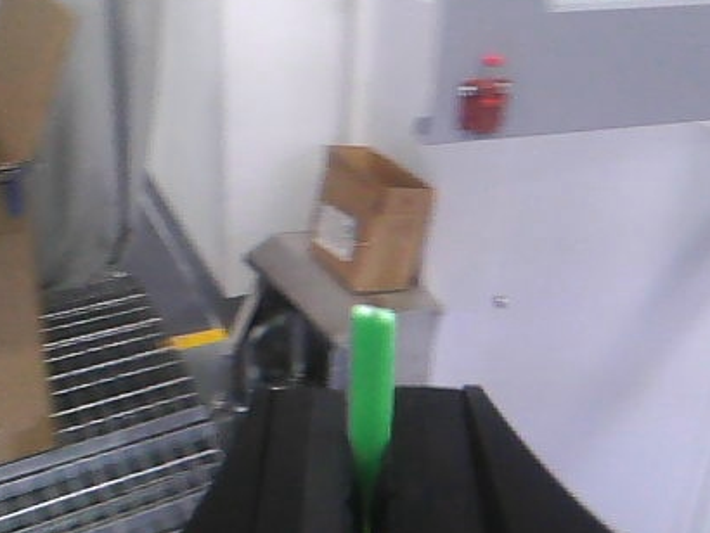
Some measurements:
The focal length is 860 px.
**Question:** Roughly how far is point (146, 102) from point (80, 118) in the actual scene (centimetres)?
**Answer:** 13

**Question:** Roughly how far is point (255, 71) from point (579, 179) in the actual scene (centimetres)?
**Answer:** 83

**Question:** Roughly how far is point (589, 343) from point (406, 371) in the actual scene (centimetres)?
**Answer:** 46

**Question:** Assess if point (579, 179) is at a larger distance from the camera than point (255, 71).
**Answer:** No

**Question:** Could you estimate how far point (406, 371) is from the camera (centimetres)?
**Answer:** 153

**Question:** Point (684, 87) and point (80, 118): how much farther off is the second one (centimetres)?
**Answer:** 97

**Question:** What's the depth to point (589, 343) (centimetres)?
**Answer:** 114

